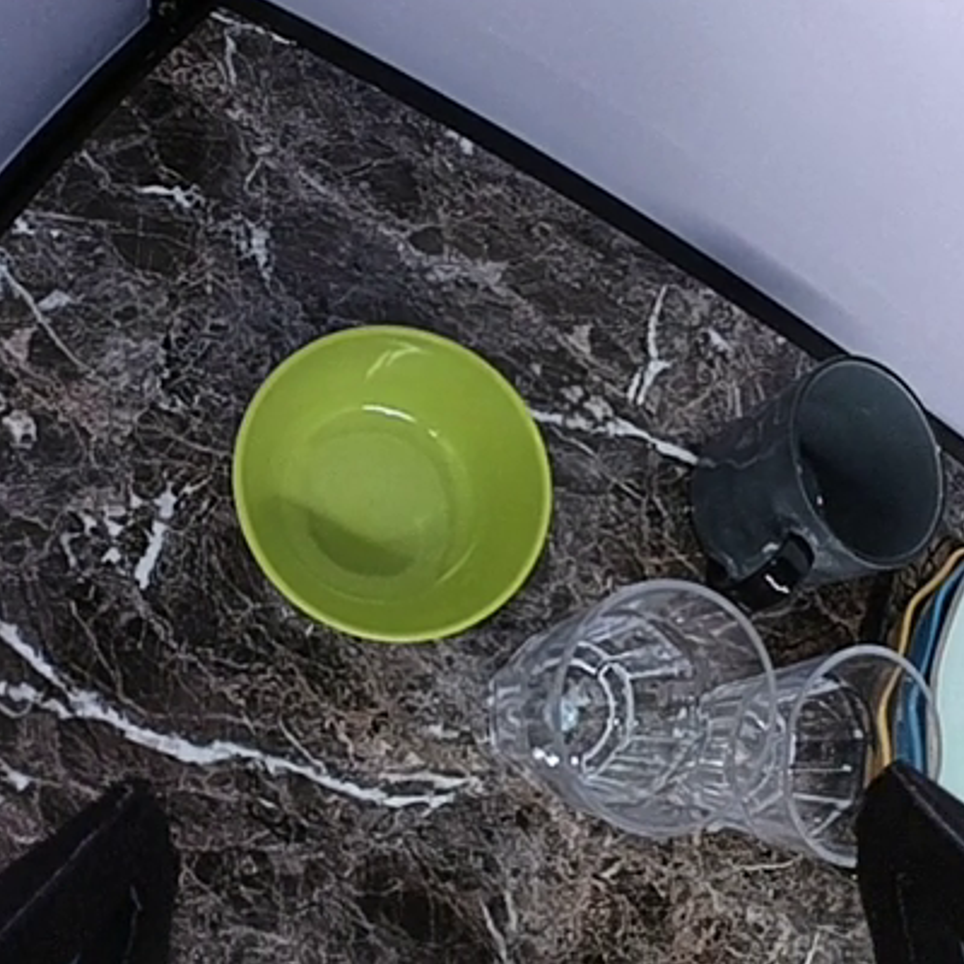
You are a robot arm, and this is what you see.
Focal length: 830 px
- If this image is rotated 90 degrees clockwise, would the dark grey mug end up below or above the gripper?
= below
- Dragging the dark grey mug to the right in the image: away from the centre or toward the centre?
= away from the centre
